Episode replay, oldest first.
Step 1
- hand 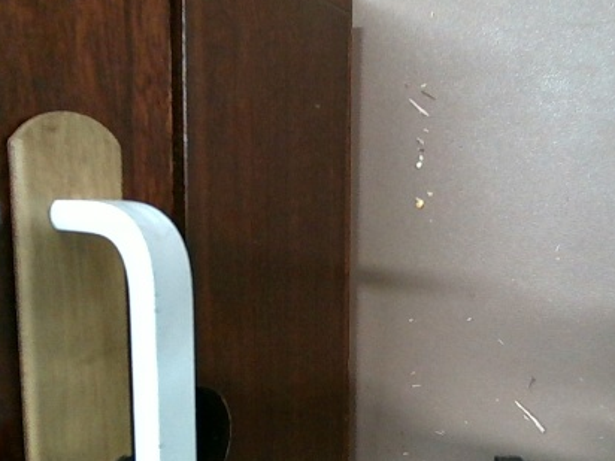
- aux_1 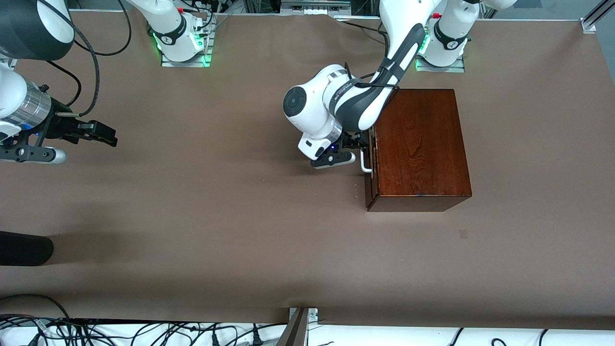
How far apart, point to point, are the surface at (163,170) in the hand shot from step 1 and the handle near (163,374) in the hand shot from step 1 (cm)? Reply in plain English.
The vector from the surface at (163,170) in the hand shot from step 1 to the handle near (163,374) in the hand shot from step 1 has a length of 6.8 centimetres.
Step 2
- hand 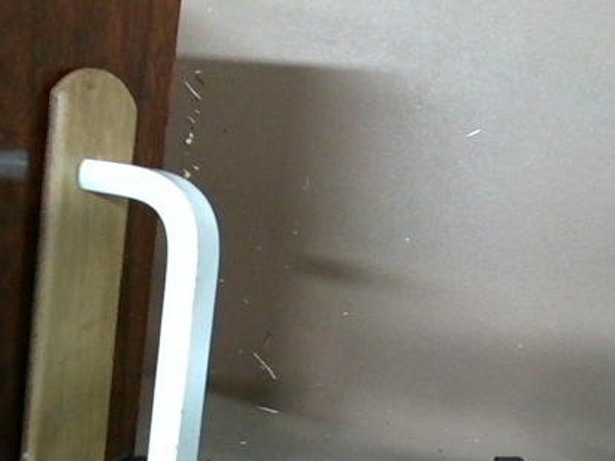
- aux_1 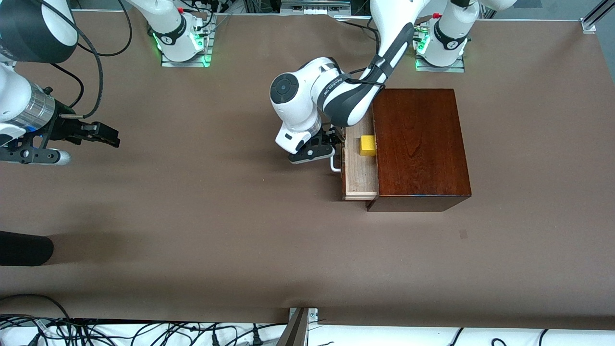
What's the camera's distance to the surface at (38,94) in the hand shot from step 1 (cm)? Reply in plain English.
The distance from the camera to the surface at (38,94) in the hand shot from step 1 is 14.4 centimetres.
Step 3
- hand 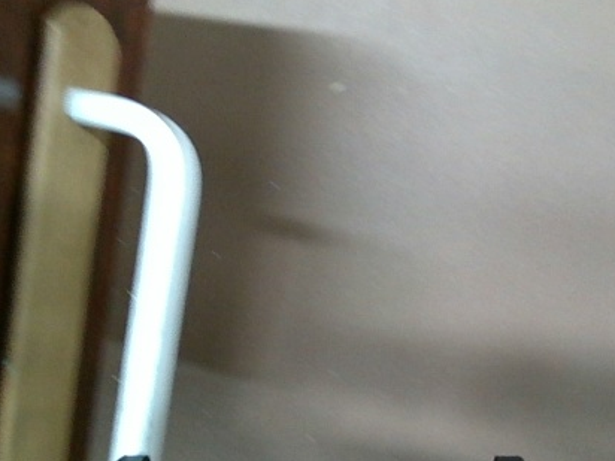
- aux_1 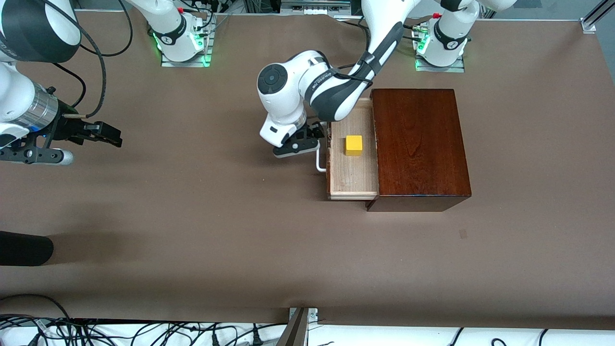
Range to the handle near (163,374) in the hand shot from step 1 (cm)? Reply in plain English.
Looking through the camera, the handle near (163,374) in the hand shot from step 1 is about 13.1 centimetres away.
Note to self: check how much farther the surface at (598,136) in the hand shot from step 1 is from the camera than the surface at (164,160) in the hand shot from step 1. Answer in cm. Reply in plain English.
With the surface at (164,160) in the hand shot from step 1 set to zero depth, the surface at (598,136) in the hand shot from step 1 sits at 3.9 centimetres.
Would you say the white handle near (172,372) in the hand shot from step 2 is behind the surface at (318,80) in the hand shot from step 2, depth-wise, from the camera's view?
no
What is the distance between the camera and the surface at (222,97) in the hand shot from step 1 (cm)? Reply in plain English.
By my estimate, the surface at (222,97) in the hand shot from step 1 is 19.4 centimetres from the camera.
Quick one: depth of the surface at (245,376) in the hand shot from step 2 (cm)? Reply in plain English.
The camera is separated from the surface at (245,376) in the hand shot from step 2 by 29.5 centimetres.
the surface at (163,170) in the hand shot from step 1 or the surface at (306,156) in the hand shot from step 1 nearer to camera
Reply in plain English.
Of the two, the surface at (163,170) in the hand shot from step 1 and the surface at (306,156) in the hand shot from step 1, the one nearest the camera is the surface at (163,170) in the hand shot from step 1.
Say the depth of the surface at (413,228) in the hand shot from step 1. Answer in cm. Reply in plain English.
The picture puts the surface at (413,228) in the hand shot from step 1 at a depth of 25.9 centimetres.
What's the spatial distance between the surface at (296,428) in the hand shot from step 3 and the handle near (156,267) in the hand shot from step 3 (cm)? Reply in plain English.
In the real scene, the surface at (296,428) in the hand shot from step 3 and the handle near (156,267) in the hand shot from step 3 are separated by 17.6 centimetres, point to point.
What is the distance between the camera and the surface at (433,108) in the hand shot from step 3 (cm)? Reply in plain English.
The depth at the surface at (433,108) in the hand shot from step 3 is 27.4 centimetres.
